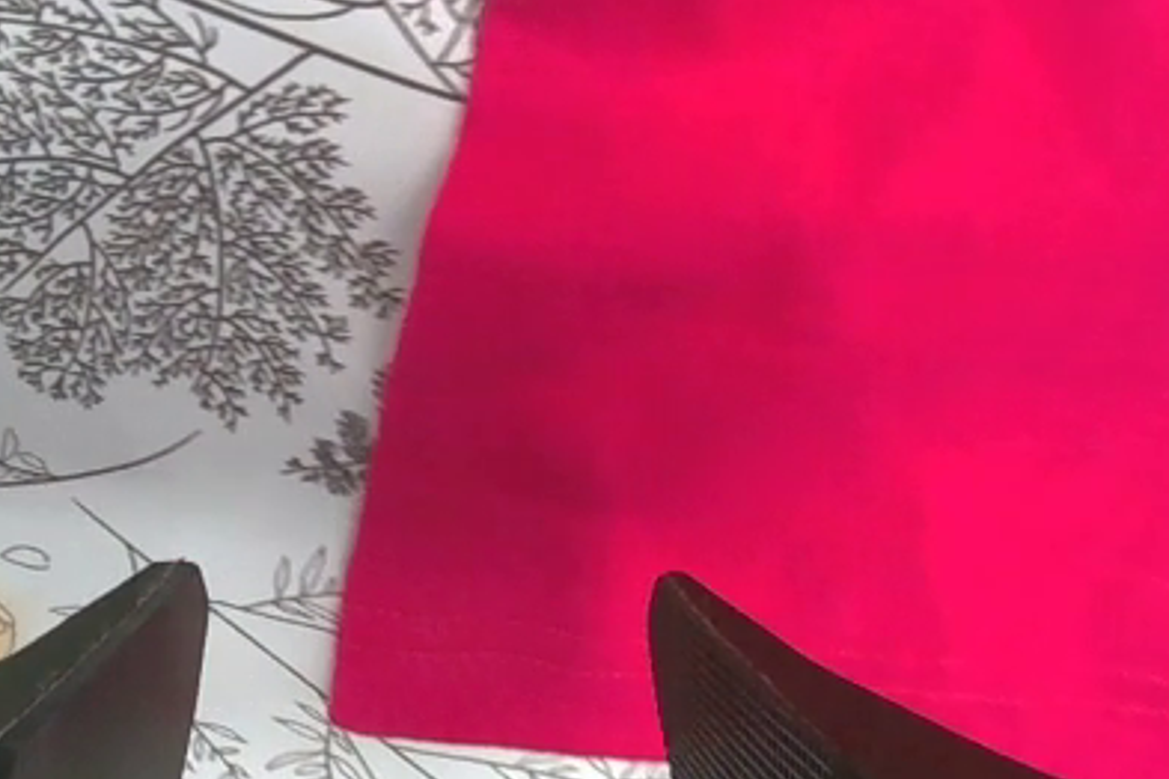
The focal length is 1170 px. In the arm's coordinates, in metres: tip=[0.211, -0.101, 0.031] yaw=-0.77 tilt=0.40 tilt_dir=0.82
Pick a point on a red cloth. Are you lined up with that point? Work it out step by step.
Red cloth: at (914, 245)
Going straight down, the gripper lands at: (418, 518)
Error right in the picture ~ 0.061 m
Error up in the picture ~ 0.041 m
Picture right, in the arm's axes = (cos(yaw), sin(yaw)) = (cos(-0.77), sin(-0.77)) = (0.718, -0.696)
Picture up, in the arm's axes = (-sin(yaw), cos(yaw)) = (0.696, 0.718)
Move = error right * picture right + error up * picture up = 0.061 * (0.718, -0.696) + 0.041 * (0.696, 0.718) = (0.072, -0.013) m
Target = tip + move = (0.211, -0.101) + (0.072, -0.013) = (0.283, -0.114) m
Length of the move = sqrt(0.072**2 + (-0.013)**2) = 0.073 m
Lined up (within 0.02 m)? 0.073 >= 0.02, so no
